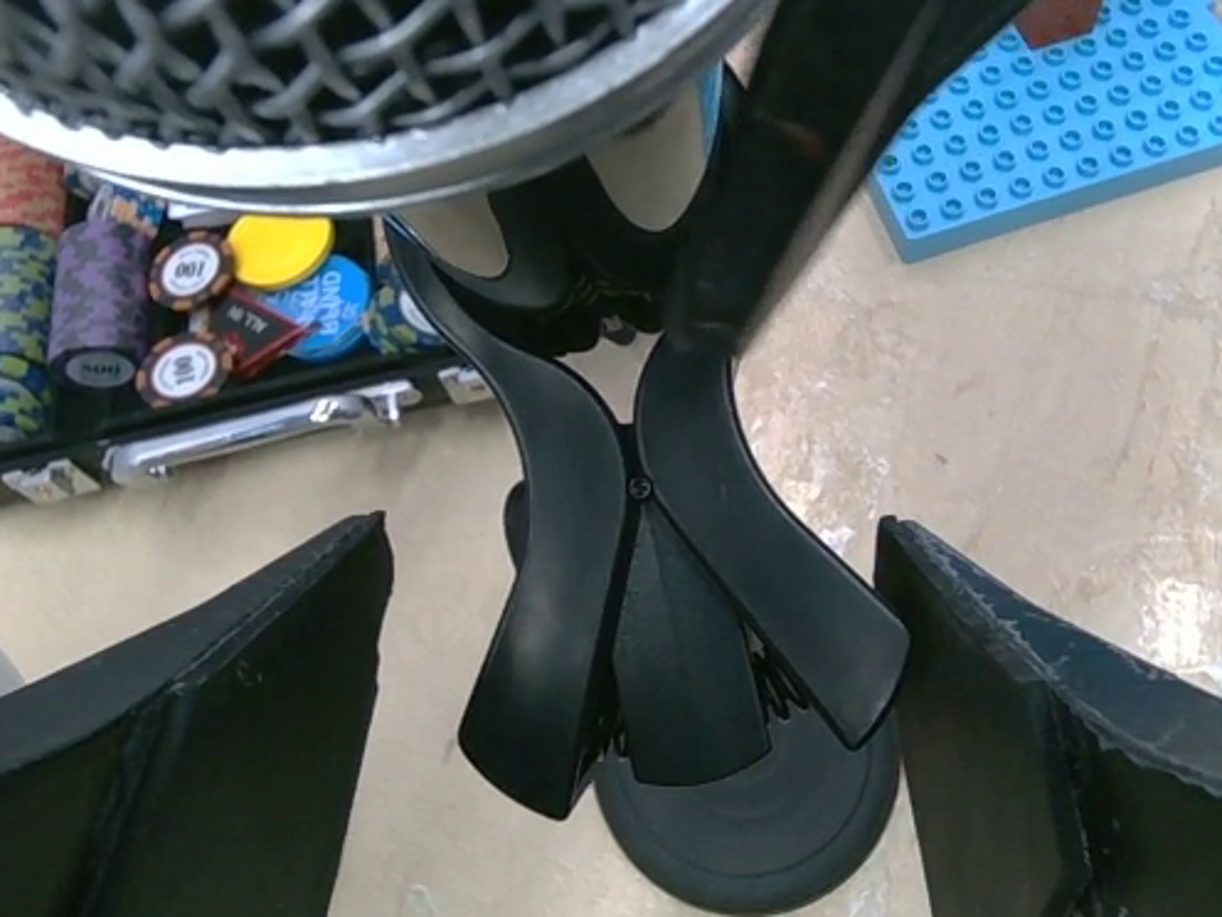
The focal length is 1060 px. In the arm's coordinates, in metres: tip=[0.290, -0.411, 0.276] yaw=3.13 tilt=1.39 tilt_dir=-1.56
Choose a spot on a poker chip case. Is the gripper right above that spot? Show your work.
Poker chip case: at (107, 442)
Spot straight below the gripper: (629, 545)
Offset right in the image ~ -0.250 m
Offset up in the image ~ 0.137 m
Image right, in the arm's axes = (cos(yaw), sin(yaw)) = (cos(3.13), sin(3.13)) = (-1.000, 0.012)
Image up, in the arm's axes = (-sin(yaw), cos(yaw)) = (-0.012, -1.000)
Move = offset right * image right + offset up * image up = -0.250 * (-1.000, 0.012) + 0.137 * (-0.012, -1.000) = (0.248, -0.140) m
Goal = tip + move = (0.290, -0.411) + (0.248, -0.140) = (0.538, -0.551) m
Length of the move = sqrt(0.248**2 + (-0.140)**2) = 0.285 m
Lined up (within 0.02 m)? 0.285 >= 0.02, so no
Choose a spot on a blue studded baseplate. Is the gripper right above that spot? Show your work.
Blue studded baseplate: at (1065, 126)
Spot straight below the gripper: (629, 545)
Offset right in the image ~ 0.154 m
Offset up in the image ~ 0.286 m
Image right, in the arm's axes = (cos(yaw), sin(yaw)) = (cos(3.13), sin(3.13)) = (-1.000, 0.012)
Image up, in the arm's axes = (-sin(yaw), cos(yaw)) = (-0.012, -1.000)
Move = offset right * image right + offset up * image up = 0.154 * (-1.000, 0.012) + 0.286 * (-0.012, -1.000) = (-0.157, -0.284) m
Goal = tip + move = (0.290, -0.411) + (-0.157, -0.284) = (0.133, -0.695) m
Length of the move = sqrt((-0.157)**2 + (-0.284)**2) = 0.325 m
Lined up (within 0.02 m)? 0.325 >= 0.02, so no
